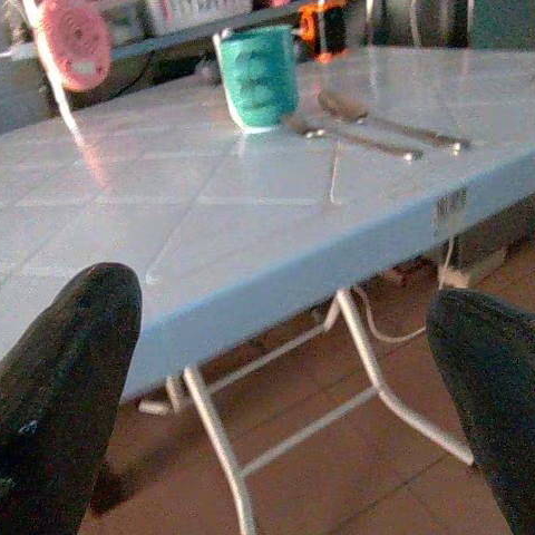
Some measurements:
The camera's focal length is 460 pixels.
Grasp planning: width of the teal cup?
roughly 3.0 in

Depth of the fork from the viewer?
roughly 16.6 in

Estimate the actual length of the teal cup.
roughly 4.4 in

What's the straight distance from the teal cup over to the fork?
roughly 4.3 in

